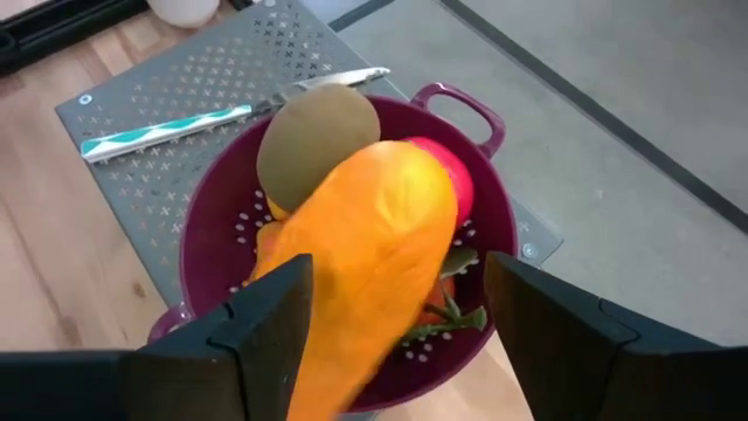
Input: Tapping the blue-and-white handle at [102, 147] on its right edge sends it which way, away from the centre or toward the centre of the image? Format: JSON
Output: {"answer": "away from the centre"}
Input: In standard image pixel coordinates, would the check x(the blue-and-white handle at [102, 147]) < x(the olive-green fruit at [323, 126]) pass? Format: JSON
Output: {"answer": "yes"}
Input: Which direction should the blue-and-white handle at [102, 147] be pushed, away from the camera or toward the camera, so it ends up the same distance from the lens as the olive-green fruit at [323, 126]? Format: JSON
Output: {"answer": "toward the camera"}
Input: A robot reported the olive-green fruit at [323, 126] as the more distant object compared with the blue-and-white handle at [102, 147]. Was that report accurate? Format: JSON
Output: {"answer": "no"}
